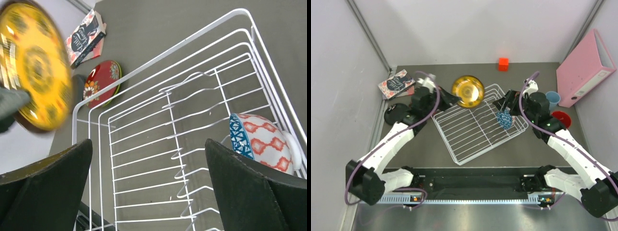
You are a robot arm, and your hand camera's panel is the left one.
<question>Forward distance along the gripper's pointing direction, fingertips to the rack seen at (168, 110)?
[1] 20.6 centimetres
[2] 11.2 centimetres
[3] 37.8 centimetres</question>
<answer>[1] 20.6 centimetres</answer>
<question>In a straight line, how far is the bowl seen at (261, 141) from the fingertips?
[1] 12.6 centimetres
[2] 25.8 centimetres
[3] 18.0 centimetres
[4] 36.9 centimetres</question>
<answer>[1] 12.6 centimetres</answer>
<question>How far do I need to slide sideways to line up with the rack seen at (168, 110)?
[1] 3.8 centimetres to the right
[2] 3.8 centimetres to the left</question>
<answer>[1] 3.8 centimetres to the right</answer>
